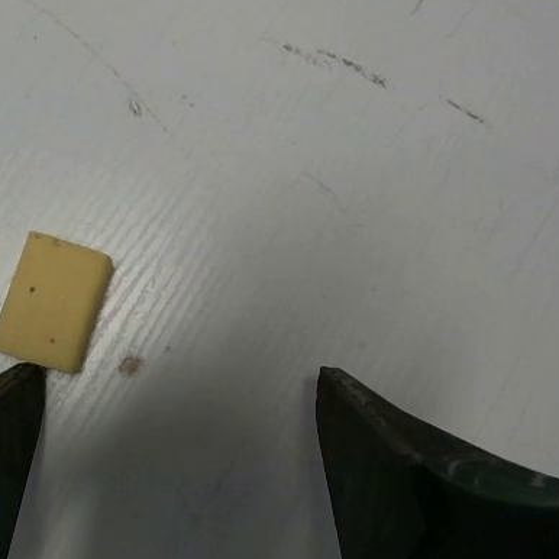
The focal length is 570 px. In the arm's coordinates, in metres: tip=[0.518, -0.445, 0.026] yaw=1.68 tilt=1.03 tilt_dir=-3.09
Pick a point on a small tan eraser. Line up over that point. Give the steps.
Small tan eraser: pixel (60, 280)
Where the gripper would land: (174, 379)
Gap right in the image ≈ -0.030 m
Gap up in the image ≈ 0.024 m
Image right, in the arm's axes = (cos(yaw), sin(yaw)) = (cos(1.68), sin(1.68)) = (-0.109, 0.994)
Image up, in the arm's axes = (-sin(yaw), cos(yaw)) = (-0.994, -0.109)
Move = gap right × image right + gap up × image up = -0.030 × (-0.109, 0.994) + 0.024 × (-0.994, -0.109) = (-0.021, -0.032) m
Goal = tip + move = (0.518, -0.445) + (-0.021, -0.032) = (0.497, -0.477) m
Length of the move = √((-0.021)² + (-0.032)²) = 0.038 m
Lined up before moving (within 0.02 m)? 0.038 ≥ 0.02, so no
